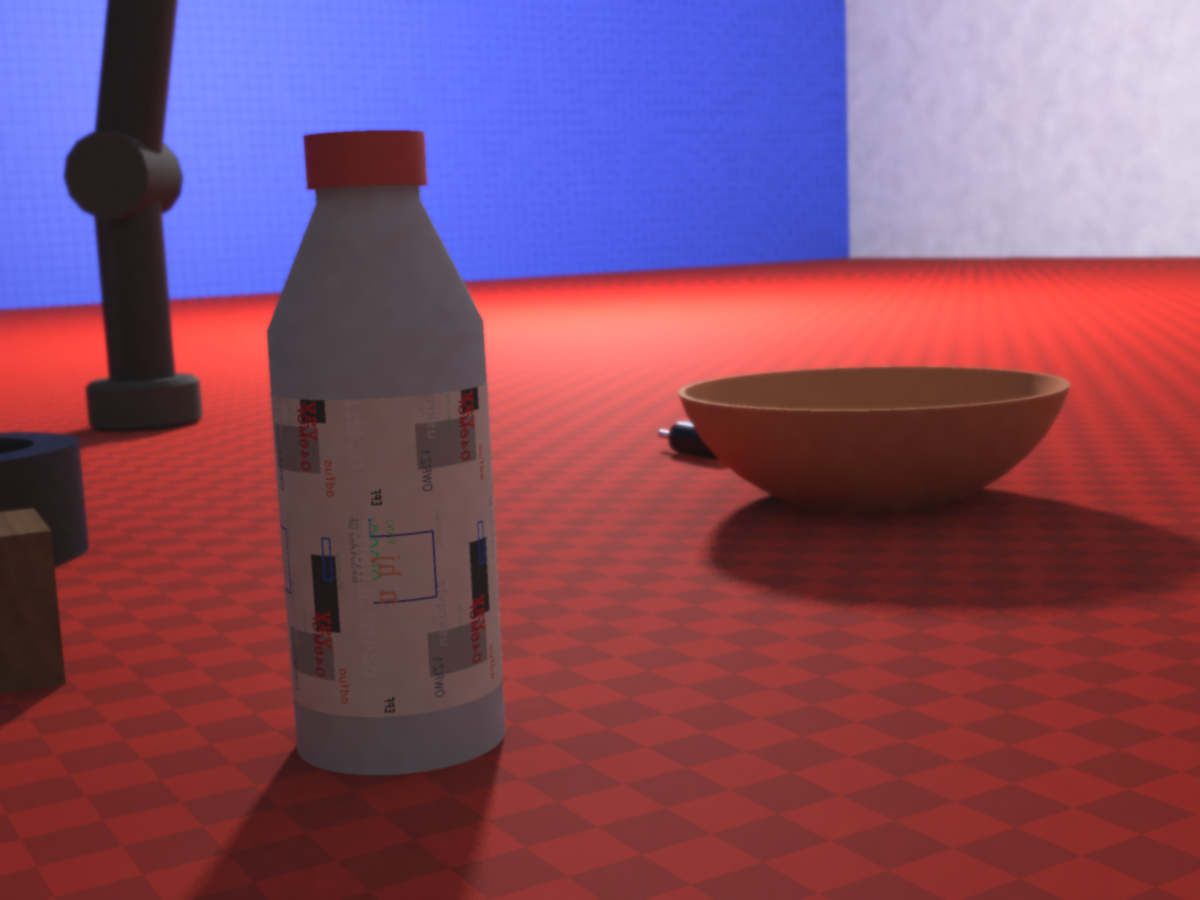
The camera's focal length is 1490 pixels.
(1) need distance the bottle at (x=384, y=474) to pixel (x=101, y=124)
Report lengths in mm. A rough figure will do.
Solution: It comes to 784 millimetres.
(2) How far is pixel (x=152, y=14) from pixel (x=1111, y=230) (mm)? A rough figure will do.
Solution: Best guess: 3107 millimetres.
(3) I wonder if the bowl at (x=874, y=441) is further away from the camera than the bottle at (x=384, y=474).
Solution: Yes
